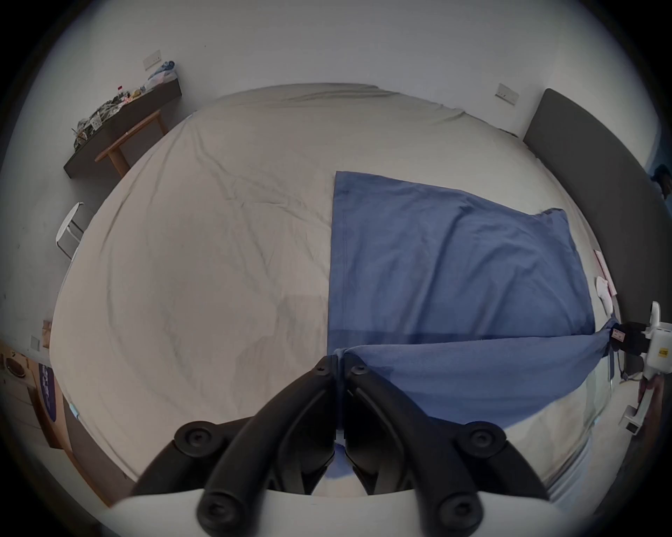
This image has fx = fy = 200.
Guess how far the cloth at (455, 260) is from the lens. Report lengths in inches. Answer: 9.8
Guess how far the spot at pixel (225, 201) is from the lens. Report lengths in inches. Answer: 11.3
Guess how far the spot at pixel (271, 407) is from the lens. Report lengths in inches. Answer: 2.4
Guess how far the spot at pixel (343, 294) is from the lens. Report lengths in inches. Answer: 8.6
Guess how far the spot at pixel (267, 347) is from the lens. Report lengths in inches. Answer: 7.4
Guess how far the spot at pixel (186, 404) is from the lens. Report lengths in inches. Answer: 5.7
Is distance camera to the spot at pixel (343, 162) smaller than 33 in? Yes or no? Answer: yes
